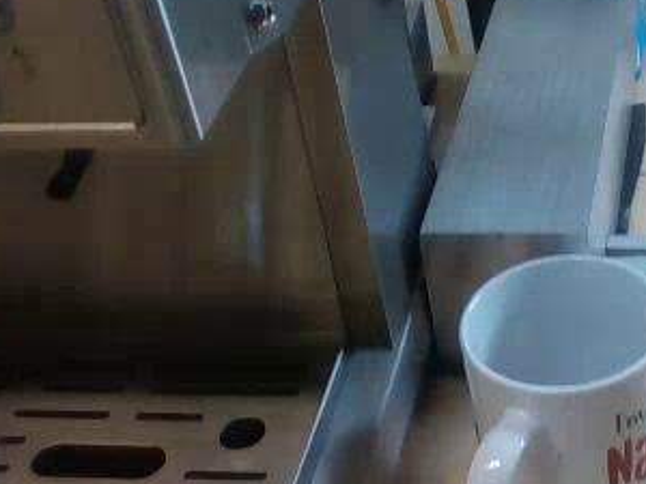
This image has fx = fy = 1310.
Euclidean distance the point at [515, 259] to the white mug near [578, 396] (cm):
12
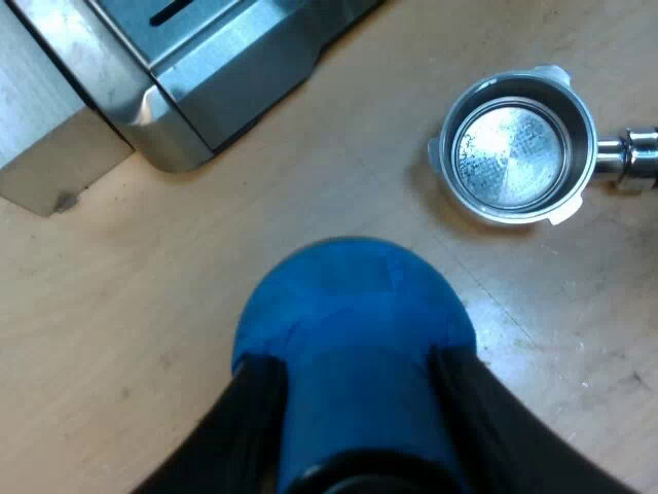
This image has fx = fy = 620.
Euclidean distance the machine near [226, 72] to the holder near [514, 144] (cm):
12
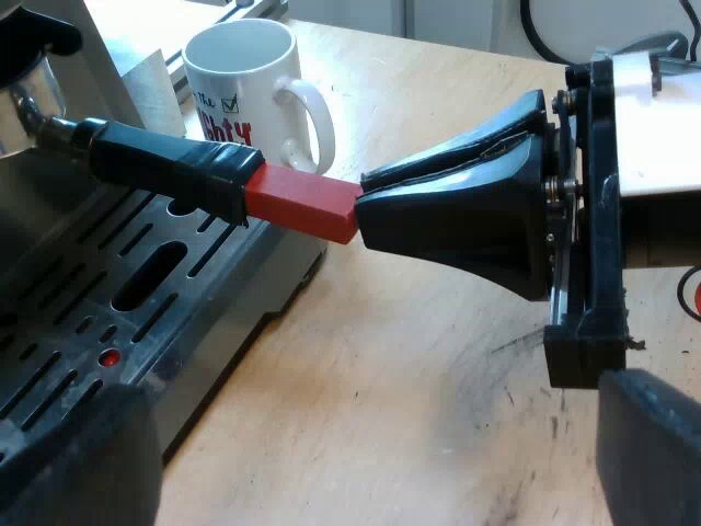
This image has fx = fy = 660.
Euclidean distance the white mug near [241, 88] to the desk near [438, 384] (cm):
24
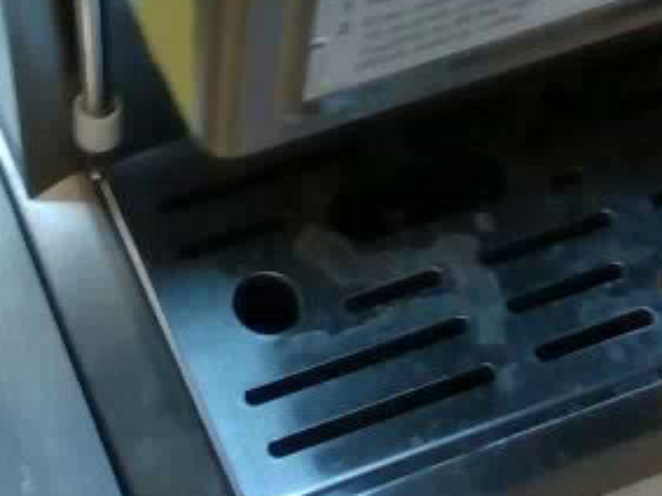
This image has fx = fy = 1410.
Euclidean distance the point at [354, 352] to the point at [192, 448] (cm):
5
